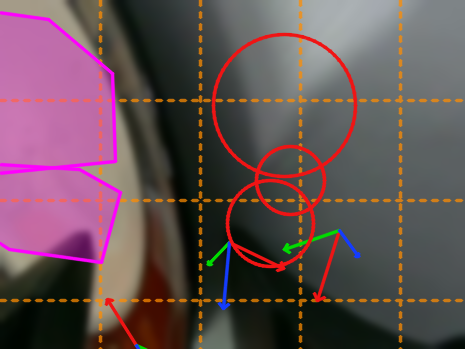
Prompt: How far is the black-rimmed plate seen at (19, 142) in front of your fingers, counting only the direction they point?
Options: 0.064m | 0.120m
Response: 0.064m

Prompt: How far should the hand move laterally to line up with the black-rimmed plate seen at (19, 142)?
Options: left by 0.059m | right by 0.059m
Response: left by 0.059m

